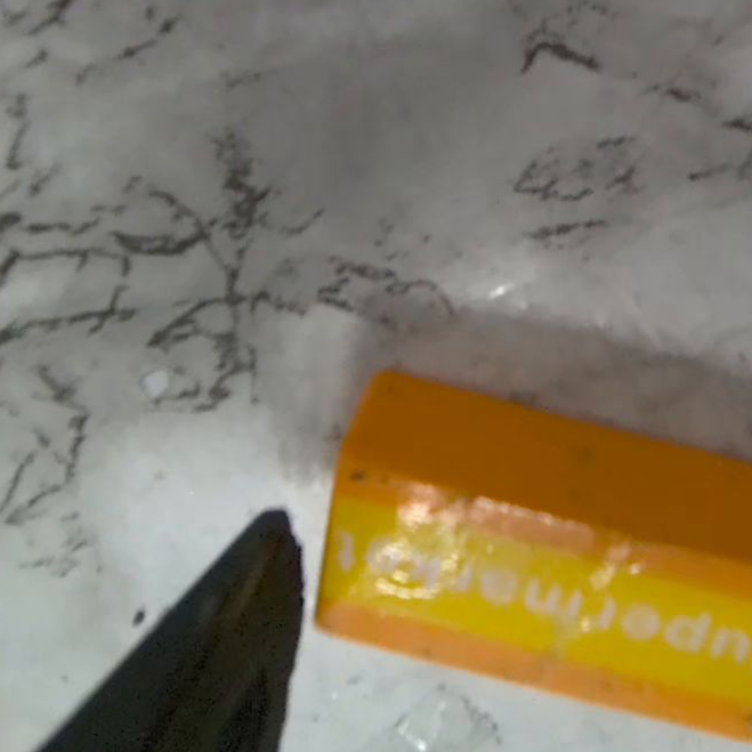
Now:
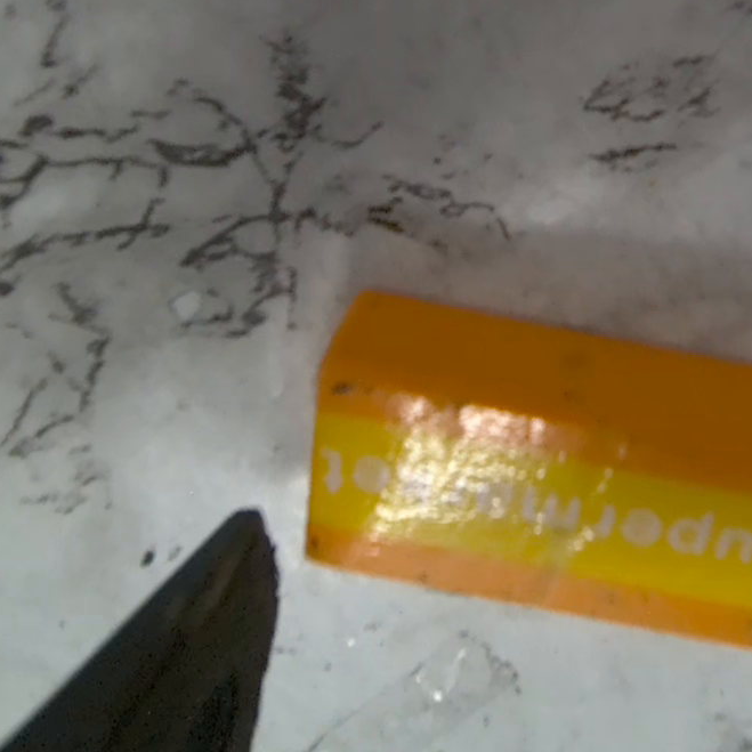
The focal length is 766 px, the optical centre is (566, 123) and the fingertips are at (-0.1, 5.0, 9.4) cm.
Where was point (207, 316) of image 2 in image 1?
[175, 392]
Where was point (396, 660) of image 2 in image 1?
[380, 712]
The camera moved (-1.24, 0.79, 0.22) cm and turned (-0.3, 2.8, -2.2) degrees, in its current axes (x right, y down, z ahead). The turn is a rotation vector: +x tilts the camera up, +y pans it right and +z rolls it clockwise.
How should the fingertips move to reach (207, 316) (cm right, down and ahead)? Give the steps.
Match in image 1: (175, 392)
Lens distortion: small
Without the rotation = (175, 392) rotated by (0.3, -2.8, 2.2) degrees = (117, 378)
Disparity in x = 117 - 207 = -90 px
Pixels from centre = 117 - 566 = -449 px
Depth = (focal length · move right - pixels from centre · move ahead) / disparity = (766 · (-1.24) - (-449) · 0.22) / (-90) = (-949.84 - (-98.78)) / (-90) = -851.06 / (-90) = 9.5 cm
Right of the camera ≈ -4.4 cm
Down from the camera ≈ 2.2 cm
Offset = (right, down, depth) - fingertips = (-4.4, 2.2, 9.5) - (-0.1, 5.0, 9.4) = (-4.3, -2.8, 0.1) cm
Is that point where the fingertips would close? no
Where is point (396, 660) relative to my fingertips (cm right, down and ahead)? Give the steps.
Match in image 1: (380, 712)
Lens distortion: small
Without the rotation = (380, 712) rotated by (0.3, -2.8, 2.2) degrees = (318, 705)
Disparity in x = 318 - 396 = -78 px
Pixels from centre = 318 - 566 = -248 px
Depth = (focal length · move right - pixels from centre · move ahead) / disparity = (766 · (-1.24) - (-248) · 0.22) / (-78) = (-949.84 - (-54.56)) / (-78) = -895.28 / (-78) = 11.5 cm
Right of the camera ≈ -2.5 cm
Down from the camera ≈ 7.6 cm
Offset = (right, down, depth) - fingertips = (-2.5, 7.6, 11.5) - (-0.1, 5.0, 9.4) = (-2.4, 2.6, 2.1) cm
Is that point where the fingertips would close? no
